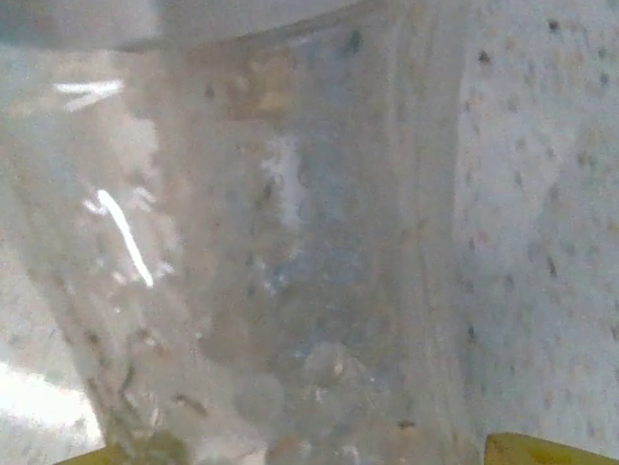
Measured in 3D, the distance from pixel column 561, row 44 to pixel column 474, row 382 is 3in.
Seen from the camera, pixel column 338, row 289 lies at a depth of 4in.
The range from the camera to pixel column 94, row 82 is 4in.
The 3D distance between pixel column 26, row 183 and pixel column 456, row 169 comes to 4in.
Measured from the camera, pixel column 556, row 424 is 5in away.
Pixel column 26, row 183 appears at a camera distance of 4in.
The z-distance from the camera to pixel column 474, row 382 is 5in.
